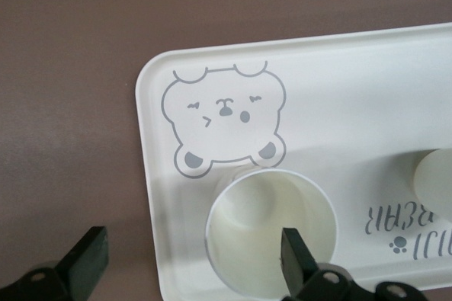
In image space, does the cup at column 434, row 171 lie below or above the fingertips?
above
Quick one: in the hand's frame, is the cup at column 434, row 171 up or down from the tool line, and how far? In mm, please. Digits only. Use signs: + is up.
25
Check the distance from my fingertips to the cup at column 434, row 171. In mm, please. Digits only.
204
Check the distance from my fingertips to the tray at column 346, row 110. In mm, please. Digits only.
171
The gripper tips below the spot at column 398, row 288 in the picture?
no
